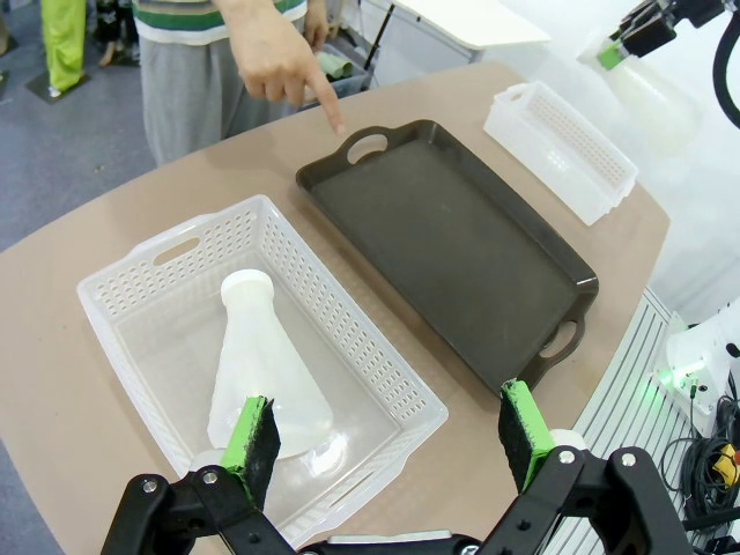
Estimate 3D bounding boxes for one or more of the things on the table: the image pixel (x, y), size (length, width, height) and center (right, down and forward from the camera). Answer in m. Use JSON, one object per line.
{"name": "dark brown tray", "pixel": [482, 267], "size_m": [0.421, 0.265, 0.021], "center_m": [0.126, -0.056, 0.554]}

